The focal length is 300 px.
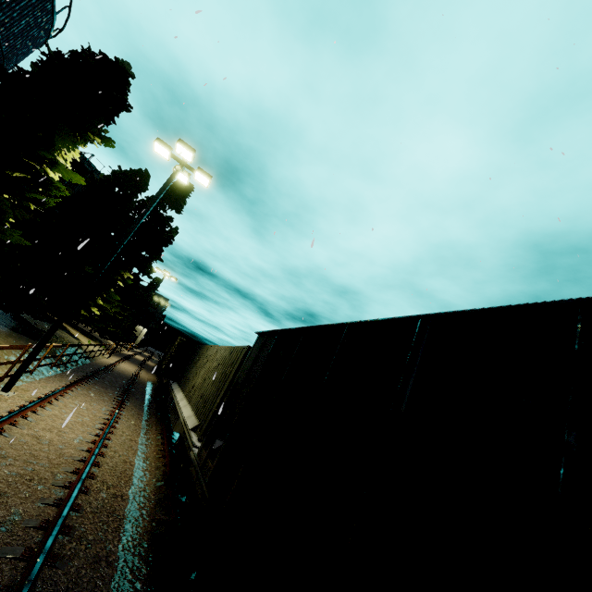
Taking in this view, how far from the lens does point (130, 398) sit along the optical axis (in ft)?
52.4

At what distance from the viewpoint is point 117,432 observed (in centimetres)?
994

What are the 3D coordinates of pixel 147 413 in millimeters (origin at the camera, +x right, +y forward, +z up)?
(-7508, 14969, -5917)

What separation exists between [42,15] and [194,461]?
19.0m

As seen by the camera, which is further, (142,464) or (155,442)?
(155,442)

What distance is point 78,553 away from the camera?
14.3 ft

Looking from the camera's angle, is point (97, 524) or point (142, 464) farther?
point (142, 464)

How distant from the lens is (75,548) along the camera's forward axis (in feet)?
14.4

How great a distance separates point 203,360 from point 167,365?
1448cm

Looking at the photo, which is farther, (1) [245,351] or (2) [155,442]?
(2) [155,442]

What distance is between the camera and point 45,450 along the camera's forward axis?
6695 millimetres

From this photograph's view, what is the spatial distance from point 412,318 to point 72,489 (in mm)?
6931

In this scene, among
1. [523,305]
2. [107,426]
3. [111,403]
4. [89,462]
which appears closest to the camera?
[523,305]

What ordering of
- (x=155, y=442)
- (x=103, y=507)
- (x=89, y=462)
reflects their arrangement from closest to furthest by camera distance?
(x=103, y=507) → (x=89, y=462) → (x=155, y=442)

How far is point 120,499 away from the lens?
6.35 m

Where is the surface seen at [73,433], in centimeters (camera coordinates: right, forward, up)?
(-620, 825, -383)

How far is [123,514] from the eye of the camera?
19.5ft

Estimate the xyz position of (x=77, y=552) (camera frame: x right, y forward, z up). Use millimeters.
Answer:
(-3213, 4348, -3770)

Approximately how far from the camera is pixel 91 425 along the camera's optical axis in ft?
30.9

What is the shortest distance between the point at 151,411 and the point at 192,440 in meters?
10.2

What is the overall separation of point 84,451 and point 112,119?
31.3ft

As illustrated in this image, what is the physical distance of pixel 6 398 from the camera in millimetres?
8500

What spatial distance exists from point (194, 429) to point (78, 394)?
7.20 m
